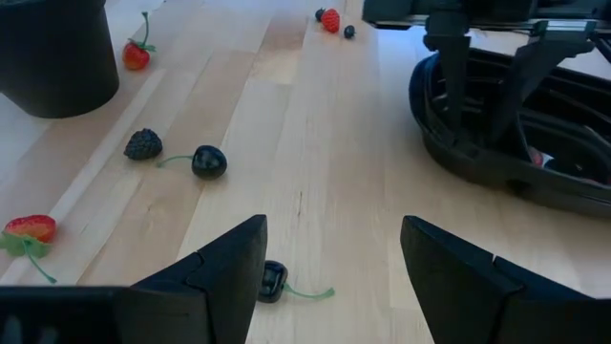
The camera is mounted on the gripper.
The Euclidean distance from the red cherry seen at x=136, y=54 to the strawberry seen at x=28, y=229 measures 18.9cm.
The Euclidean distance from the small dark berry seen at x=348, y=31 to the blackberry seen at x=141, y=144 measures 28.0cm.
The Euclidean distance from the spot at x=133, y=94 to the spot at x=594, y=266 measures 40.5cm.
